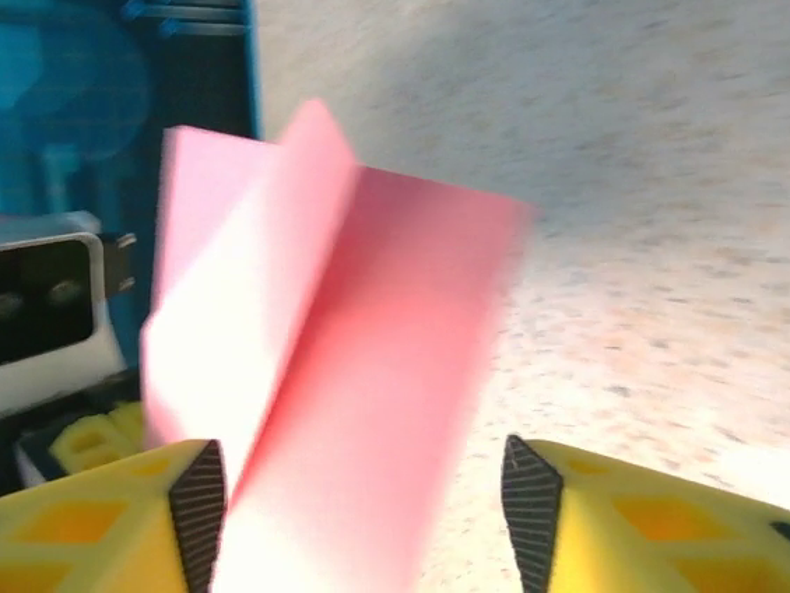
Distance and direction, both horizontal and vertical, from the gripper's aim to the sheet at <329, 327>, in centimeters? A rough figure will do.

left by 1 cm, up by 1 cm

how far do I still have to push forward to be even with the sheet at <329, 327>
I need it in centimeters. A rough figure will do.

about 3 cm

